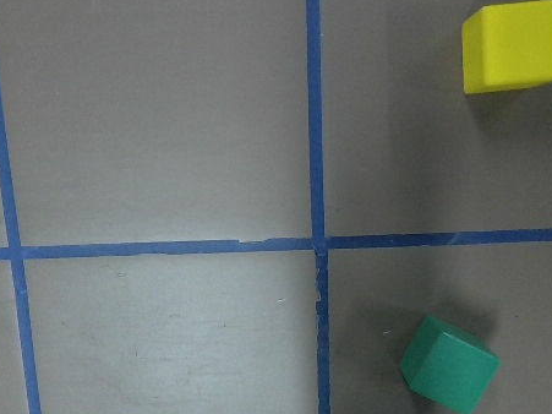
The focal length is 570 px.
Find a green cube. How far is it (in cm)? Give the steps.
Location: (448, 365)
Opposite edges: (410, 345), (486, 387)
Apparent span = sqrt((486 - 410)^2 + (387 - 345)^2) = 87 px
Actual span: about 6.2 cm
Depth = focal length * actual span / apparent span = 570 * 6.2 / 87 = 40.6 cm
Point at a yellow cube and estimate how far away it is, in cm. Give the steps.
Location: (510, 38)
Opposite edges: (507, 3), (515, 88)
Apparent span = sqrt((515 - 507)^2 + (88 - 3)^2) = 85 px
Actual span: about 5.3 cm
Depth = focal length * actual span / apparent span = 570 * 5.3 / 85 = 35.5 cm
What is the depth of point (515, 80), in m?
0.370
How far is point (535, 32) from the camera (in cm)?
36.4
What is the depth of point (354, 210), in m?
0.436
